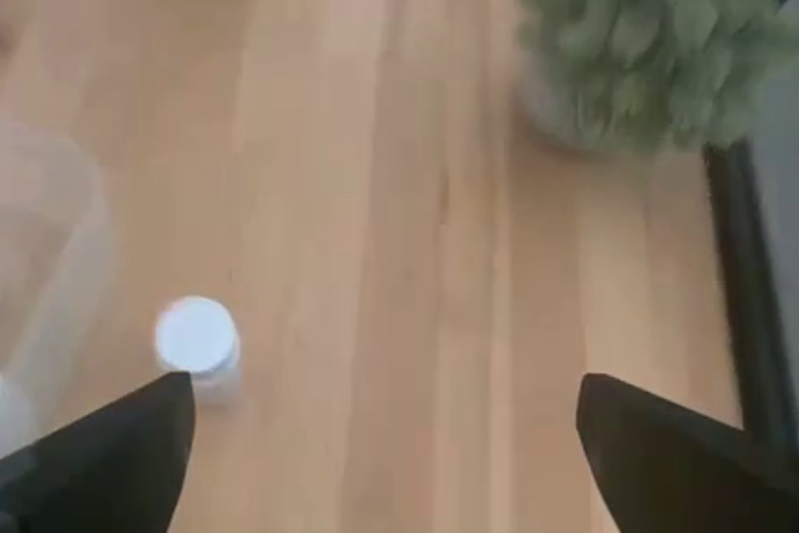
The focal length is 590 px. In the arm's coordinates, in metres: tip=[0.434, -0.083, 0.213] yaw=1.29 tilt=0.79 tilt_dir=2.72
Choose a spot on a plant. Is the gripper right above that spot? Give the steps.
Plant: at (649, 58)
Going straight down, the gripper lands at: (293, 518)
Error right in the picture ~ 0.160 m
Error up in the picture ~ 0.207 m
Picture right, in the arm's axes = (cos(yaw), sin(yaw)) = (cos(1.29), sin(1.29)) = (0.277, 0.961)
Picture up, in the arm's axes = (-sin(yaw), cos(yaw)) = (-0.961, 0.277)
Move = error right * picture right + error up * picture up = 0.160 * (0.277, 0.961) + 0.207 * (-0.961, 0.277) = (-0.155, 0.211) m
Target = tip + move = (0.434, -0.083) + (-0.155, 0.211) = (0.279, 0.128) m
Distance to move = sqrt((-0.155)**2 + 0.211**2) = 0.262 m
Lined up (within 0.02 m)? 0.262 >= 0.02, so no
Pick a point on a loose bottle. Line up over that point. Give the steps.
Loose bottle: at (196, 338)
Going straight down, the gripper lands at: (293, 518)
Error right in the picture ~ -0.052 m
Error up in the picture ~ 0.069 m
Picture right, in the arm's axes = (cos(yaw), sin(yaw)) = (cos(1.29), sin(1.29)) = (0.277, 0.961)
Picture up, in the arm's axes = (-sin(yaw), cos(yaw)) = (-0.961, 0.277)
Move = error right * picture right + error up * picture up = -0.052 * (0.277, 0.961) + 0.069 * (-0.961, 0.277) = (-0.081, -0.031) m
Target = tip + move = (0.434, -0.083) + (-0.081, -0.031) = (0.353, -0.114) m
Distance to move = sqrt((-0.081)**2 + (-0.031)**2) = 0.087 m
Already lined up (within 0.02 m)? 0.087 >= 0.02, so no
